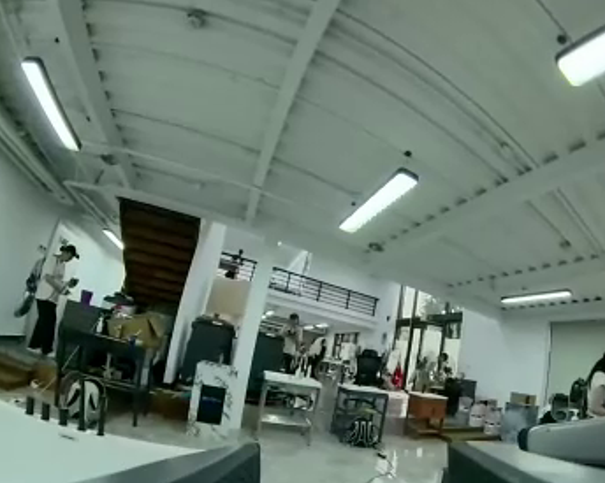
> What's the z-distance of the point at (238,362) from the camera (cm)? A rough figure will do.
Approximately 314 centimeters
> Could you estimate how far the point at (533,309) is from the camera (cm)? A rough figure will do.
Approximately 408 centimeters
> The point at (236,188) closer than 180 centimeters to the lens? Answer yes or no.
No
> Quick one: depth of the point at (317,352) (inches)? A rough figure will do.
Approximately 169 inches
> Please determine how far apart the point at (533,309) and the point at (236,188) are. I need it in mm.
Approximately 5879 millimeters
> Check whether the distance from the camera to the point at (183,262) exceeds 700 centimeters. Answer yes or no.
No
